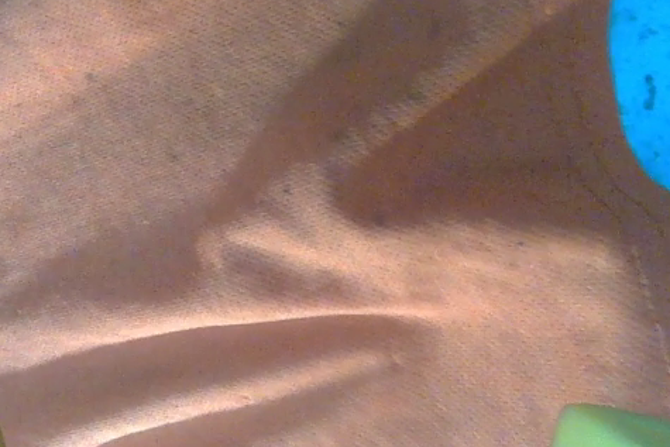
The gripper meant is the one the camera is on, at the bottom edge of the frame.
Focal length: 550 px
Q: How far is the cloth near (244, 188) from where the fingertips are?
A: 7.9 cm.
